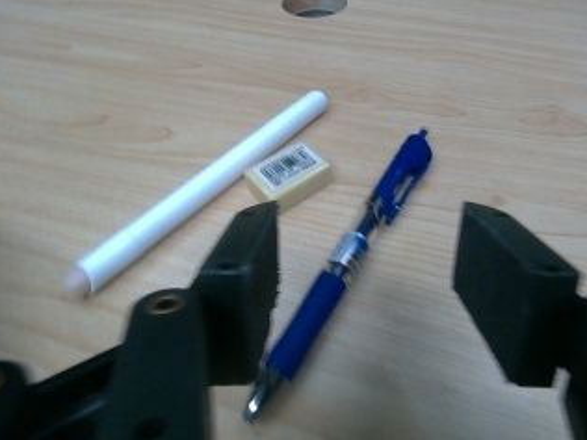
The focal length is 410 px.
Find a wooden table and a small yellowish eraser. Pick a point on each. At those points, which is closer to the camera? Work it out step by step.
Wooden table: pixel (539, 97), depth ~ 22.5 cm
Small yellowish eraser: pixel (288, 169), depth ~ 17.6 cm
Depths: 17.6 < 22.5
Closer: small yellowish eraser
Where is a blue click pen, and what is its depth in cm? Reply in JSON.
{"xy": [363, 249], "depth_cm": 15.5}
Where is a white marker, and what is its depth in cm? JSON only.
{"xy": [203, 184], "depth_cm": 17.5}
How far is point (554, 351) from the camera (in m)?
0.074
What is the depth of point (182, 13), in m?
0.299
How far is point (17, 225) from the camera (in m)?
0.176
